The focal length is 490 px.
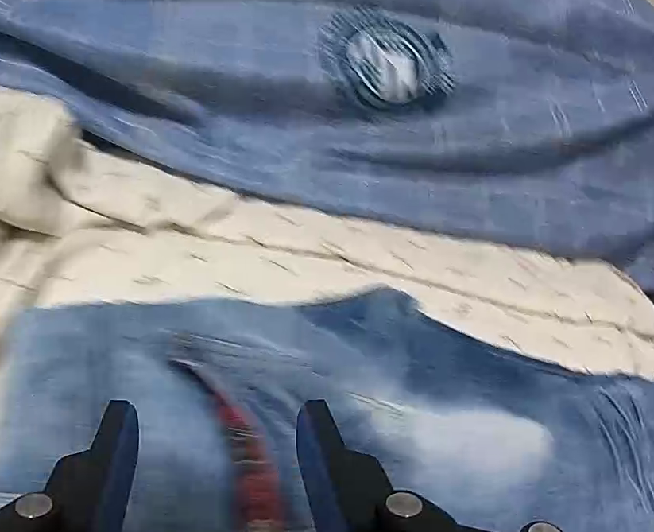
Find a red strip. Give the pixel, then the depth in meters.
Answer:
[252, 456], 0.207 meters

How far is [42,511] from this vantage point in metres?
0.063

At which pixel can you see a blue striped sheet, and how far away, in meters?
(295,5), 0.469 meters

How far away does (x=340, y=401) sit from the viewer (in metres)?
0.261

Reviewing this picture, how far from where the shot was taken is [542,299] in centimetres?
49.4

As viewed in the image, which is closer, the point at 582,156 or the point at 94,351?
the point at 94,351

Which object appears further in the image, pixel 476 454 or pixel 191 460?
pixel 476 454

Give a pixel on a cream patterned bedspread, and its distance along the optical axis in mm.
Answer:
(135, 235), 384 mm

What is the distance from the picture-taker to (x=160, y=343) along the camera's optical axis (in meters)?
0.236

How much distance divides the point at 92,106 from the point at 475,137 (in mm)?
410

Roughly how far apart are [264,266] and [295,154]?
13.8 centimetres

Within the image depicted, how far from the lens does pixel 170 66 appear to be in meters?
0.408

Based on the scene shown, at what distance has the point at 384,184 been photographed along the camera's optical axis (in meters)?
0.511

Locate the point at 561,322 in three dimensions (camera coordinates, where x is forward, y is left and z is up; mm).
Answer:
(481, -256, -56)

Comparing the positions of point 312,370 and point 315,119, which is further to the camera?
point 315,119

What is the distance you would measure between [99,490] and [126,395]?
0.462 feet

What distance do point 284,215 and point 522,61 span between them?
37.1 centimetres

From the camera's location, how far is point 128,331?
23.4 centimetres

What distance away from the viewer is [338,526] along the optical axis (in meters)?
0.079

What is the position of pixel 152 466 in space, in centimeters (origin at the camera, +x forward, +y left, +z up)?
(18.3, 7.0, -8.5)
